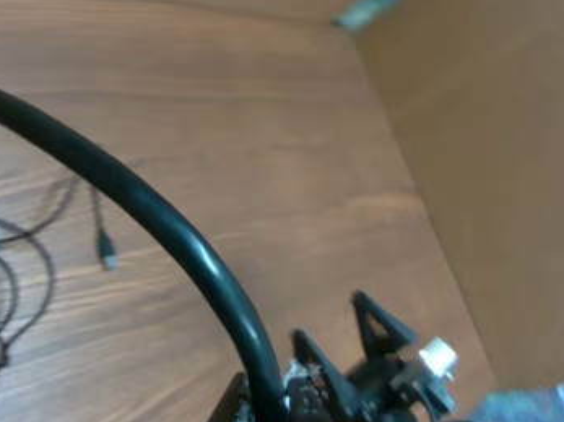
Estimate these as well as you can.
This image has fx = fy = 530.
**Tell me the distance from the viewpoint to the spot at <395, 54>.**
Approximately 43.3 in.

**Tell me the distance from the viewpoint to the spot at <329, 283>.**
Approximately 33.1 in.

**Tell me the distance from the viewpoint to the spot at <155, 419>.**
Approximately 22.9 in.

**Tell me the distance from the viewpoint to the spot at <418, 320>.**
Approximately 37.7 in.

